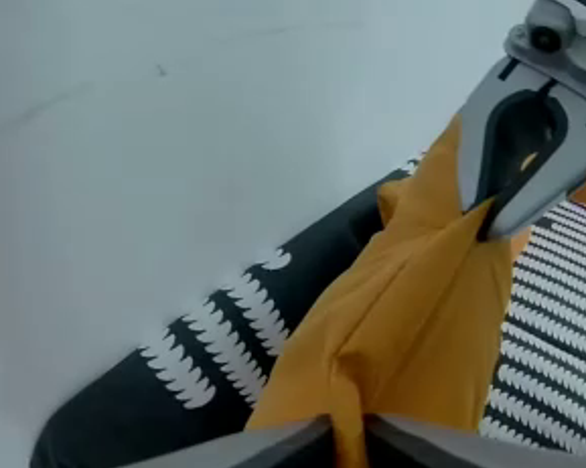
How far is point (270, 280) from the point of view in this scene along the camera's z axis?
442 mm

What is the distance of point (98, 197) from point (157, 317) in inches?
6.68

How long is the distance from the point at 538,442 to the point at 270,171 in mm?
660

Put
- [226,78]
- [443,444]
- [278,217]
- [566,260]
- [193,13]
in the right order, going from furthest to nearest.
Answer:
1. [566,260]
2. [278,217]
3. [226,78]
4. [193,13]
5. [443,444]

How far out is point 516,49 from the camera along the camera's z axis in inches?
5.67

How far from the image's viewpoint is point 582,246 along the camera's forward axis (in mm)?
721

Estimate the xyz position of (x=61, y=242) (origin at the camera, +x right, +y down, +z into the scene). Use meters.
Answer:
(-0.236, 0.003, 0.284)

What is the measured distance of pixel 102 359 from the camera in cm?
34.2

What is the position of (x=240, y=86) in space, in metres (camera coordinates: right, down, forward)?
(-0.067, -0.180, 0.363)

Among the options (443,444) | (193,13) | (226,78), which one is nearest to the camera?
(443,444)

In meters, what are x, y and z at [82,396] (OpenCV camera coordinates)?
(-0.263, 0.185, 0.312)

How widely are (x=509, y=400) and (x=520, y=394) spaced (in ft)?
0.095

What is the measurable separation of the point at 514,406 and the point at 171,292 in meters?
0.623

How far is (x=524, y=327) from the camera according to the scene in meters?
0.556

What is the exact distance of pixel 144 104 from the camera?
0.982 feet

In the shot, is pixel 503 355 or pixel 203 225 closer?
pixel 203 225

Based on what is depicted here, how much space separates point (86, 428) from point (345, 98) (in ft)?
1.946

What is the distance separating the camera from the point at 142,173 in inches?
12.77

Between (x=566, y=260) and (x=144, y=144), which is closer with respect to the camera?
(x=144, y=144)

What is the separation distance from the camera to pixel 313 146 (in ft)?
1.583

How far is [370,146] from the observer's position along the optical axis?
0.581 metres

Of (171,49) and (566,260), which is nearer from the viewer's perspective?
(171,49)

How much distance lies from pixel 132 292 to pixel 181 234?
0.092 m
